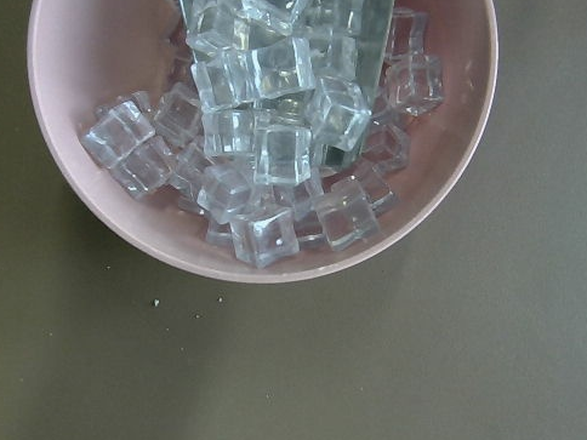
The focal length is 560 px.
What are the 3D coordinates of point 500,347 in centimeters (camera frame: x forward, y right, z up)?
(32.5, 11.8, -7.3)

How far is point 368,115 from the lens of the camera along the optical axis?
0.241 m

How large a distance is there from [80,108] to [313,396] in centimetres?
20.0

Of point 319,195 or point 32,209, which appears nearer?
point 319,195

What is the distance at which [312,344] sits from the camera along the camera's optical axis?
0.325 m

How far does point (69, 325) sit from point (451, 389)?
0.224 metres

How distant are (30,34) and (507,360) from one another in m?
0.297

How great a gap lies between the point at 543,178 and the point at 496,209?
3.3 cm

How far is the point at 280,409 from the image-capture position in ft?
1.057

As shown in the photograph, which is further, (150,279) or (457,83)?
(150,279)

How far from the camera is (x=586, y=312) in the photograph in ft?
1.072

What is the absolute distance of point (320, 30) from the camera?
247 mm

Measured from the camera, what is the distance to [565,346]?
1.069ft

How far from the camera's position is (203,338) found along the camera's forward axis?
32.4cm

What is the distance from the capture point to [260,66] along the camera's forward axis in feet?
0.791

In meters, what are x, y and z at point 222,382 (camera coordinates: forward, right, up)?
(0.323, -0.041, -0.094)

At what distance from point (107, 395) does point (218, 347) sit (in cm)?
7.0

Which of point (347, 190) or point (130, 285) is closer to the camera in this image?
point (347, 190)

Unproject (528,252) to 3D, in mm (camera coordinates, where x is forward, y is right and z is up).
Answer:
(328, 135, -19)

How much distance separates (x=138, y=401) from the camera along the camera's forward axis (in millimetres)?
321

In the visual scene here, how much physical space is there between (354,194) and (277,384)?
0.432ft
